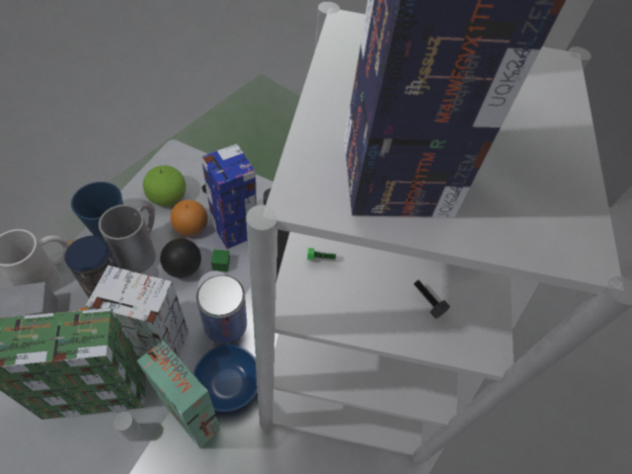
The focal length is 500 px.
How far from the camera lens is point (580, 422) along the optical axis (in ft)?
5.016

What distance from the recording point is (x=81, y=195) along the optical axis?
88.7 centimetres

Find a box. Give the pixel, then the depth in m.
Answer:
[142, 308], 0.670 m

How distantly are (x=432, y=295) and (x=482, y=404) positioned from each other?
128 mm

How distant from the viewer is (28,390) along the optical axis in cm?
64.4

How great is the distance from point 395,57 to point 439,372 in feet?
1.641

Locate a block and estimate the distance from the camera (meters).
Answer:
(220, 260), 0.893 meters

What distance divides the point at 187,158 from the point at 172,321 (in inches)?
17.29

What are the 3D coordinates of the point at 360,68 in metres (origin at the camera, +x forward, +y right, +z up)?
(0.306, 0.028, 0.103)

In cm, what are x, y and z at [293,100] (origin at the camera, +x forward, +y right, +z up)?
(119.1, -5.3, 32.6)

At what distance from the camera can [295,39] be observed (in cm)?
251.2

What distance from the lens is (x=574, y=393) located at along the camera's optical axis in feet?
5.180

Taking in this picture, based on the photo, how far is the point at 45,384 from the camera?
0.636 m

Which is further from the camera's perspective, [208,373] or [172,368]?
[208,373]

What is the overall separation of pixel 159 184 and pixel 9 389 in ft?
1.401

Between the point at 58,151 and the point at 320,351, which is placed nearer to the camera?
the point at 320,351

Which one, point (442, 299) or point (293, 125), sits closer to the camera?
point (293, 125)

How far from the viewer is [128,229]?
897 mm

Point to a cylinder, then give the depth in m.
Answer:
[127, 426], 0.690 m

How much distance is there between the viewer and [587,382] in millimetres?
1603
